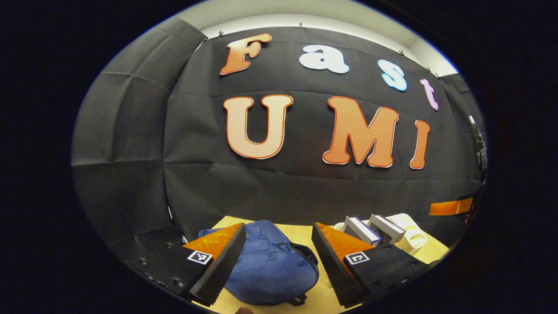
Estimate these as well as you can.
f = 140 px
3D distance between the surface at (344, 144) and the surface at (251, 76): 56.7 centimetres
depth to the surface at (346, 168): 57.4 centimetres
the surface at (284, 260) camera range: 33.2 centimetres
